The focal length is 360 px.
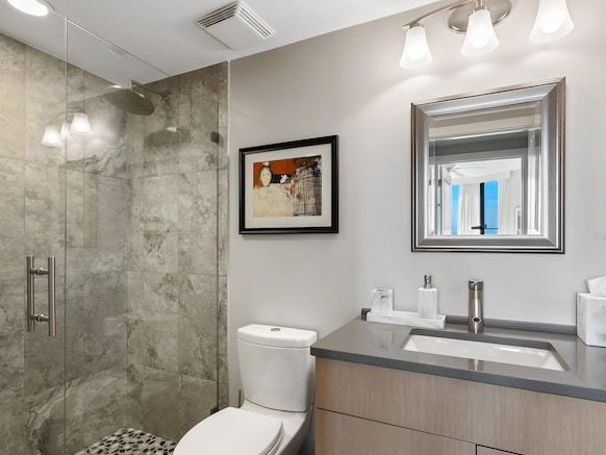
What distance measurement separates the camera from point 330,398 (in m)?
1.21

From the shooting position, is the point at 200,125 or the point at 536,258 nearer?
the point at 536,258

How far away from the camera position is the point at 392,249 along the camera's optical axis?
166 centimetres

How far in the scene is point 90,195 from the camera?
1.54 meters

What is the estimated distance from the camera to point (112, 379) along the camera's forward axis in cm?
167

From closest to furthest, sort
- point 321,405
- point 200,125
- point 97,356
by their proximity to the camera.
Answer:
1. point 321,405
2. point 97,356
3. point 200,125

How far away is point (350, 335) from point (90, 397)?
1.24m

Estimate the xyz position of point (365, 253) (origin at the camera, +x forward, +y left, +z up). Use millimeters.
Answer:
(1714, -302, -126)

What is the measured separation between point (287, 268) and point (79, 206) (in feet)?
3.28

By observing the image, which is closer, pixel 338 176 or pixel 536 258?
pixel 536 258

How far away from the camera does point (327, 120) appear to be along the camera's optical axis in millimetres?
1832

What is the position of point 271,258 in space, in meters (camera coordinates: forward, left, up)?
(1.95, 0.17, -0.17)

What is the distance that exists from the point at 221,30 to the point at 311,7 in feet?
1.50

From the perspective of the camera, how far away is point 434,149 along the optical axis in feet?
5.26

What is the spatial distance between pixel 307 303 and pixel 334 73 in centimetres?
118

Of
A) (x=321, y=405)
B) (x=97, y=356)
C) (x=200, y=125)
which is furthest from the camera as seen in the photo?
(x=200, y=125)

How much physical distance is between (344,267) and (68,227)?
124cm

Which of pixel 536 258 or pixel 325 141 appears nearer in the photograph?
pixel 536 258

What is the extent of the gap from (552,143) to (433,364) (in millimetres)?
996

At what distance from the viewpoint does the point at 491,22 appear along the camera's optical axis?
1.49 m

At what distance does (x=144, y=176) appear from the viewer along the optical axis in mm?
1719

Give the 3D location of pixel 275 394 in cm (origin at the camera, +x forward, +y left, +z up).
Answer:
(165, 13, -78)

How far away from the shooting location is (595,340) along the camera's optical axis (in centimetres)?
120
